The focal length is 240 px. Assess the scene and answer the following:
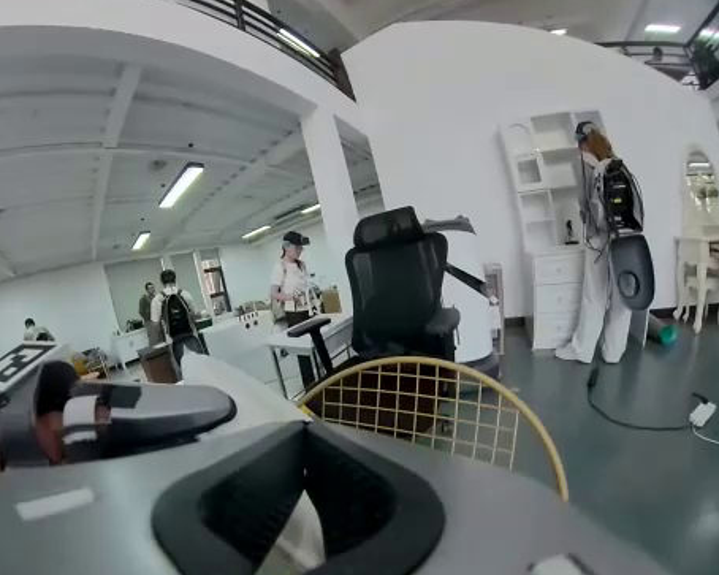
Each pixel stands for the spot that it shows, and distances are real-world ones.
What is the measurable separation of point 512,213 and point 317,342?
2.14 m

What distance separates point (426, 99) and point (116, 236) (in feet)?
17.72

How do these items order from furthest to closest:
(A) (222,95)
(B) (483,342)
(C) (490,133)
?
(C) (490,133), (A) (222,95), (B) (483,342)

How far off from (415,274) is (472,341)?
2.006ft

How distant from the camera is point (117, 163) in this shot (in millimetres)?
1616

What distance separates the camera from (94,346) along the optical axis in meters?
2.93

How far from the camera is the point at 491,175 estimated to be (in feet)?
6.93

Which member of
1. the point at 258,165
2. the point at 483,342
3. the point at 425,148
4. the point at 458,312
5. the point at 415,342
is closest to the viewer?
the point at 458,312

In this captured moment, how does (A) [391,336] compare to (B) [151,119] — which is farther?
(B) [151,119]

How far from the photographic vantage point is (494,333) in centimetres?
181.3

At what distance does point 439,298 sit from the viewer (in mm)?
1037

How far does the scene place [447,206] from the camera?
2.40 metres

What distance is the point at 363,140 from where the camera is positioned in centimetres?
278.4

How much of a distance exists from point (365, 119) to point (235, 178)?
6.828 feet

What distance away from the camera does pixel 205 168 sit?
2619 millimetres

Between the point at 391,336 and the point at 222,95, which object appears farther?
the point at 222,95

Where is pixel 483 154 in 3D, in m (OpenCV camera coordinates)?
(1.215, -1.254, 2.106)

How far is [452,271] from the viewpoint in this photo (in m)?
1.32

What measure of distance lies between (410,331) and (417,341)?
1.99 inches

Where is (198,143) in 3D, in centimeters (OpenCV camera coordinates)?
(-167.7, -165.4, 205.8)

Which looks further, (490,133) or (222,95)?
(490,133)

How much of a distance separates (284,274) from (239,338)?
2.26 meters

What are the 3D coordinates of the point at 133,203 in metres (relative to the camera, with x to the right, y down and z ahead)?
(-3.192, -1.335, 2.450)
